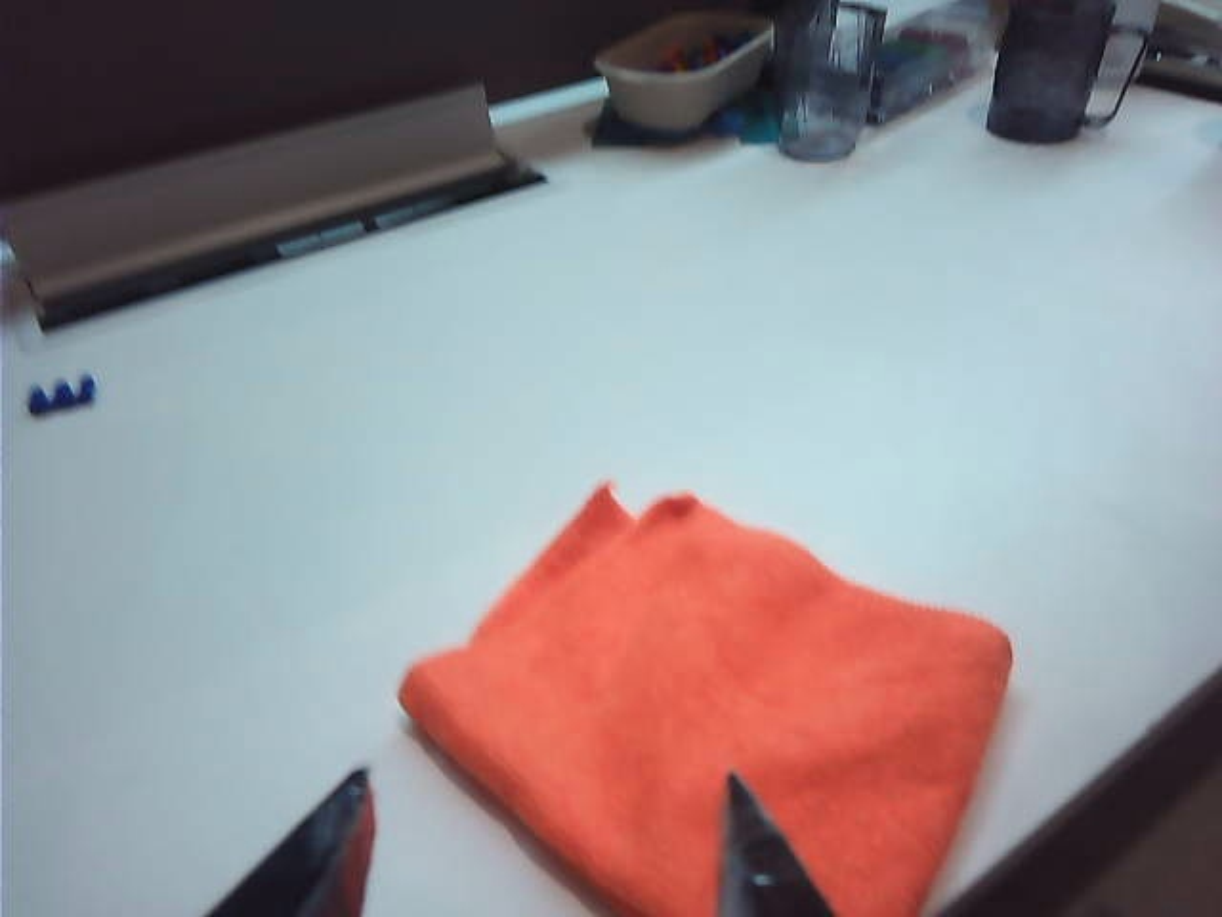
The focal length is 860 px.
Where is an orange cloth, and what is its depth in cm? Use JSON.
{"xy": [734, 707], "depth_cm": 29.9}
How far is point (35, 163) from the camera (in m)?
0.597
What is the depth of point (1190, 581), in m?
0.351
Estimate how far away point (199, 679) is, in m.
0.339
